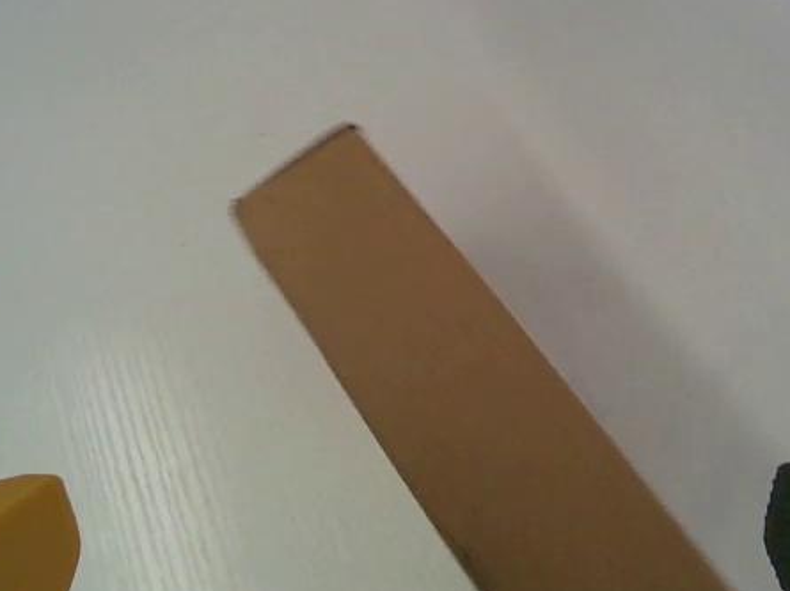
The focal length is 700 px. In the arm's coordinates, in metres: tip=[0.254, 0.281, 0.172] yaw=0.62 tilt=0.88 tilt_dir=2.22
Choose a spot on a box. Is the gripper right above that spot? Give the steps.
Box: at (462, 387)
Where the gripper would land: (445, 524)
Gap right in the picture: about 0.004 m
Gap up in the picture: about 0.027 m
Picture right, in the arm's axes = (cos(yaw), sin(yaw)) = (cos(0.62), sin(0.62)) = (0.814, 0.581)
Picture up, in the arm's axes = (-sin(yaw), cos(yaw)) = (-0.581, 0.814)
Move = gap right * picture right + gap up * picture up = 0.004 * (0.814, 0.581) + 0.027 * (-0.581, 0.814) = (-0.012, 0.024) m
New position = tip + move = (0.254, 0.281) + (-0.012, 0.024) = (0.242, 0.305) m
Length of the move = sqrt((-0.012)^2 + 0.024^2) = 0.027 m
Lined up (within 0.02 m)? 0.027 >= 0.02, so no
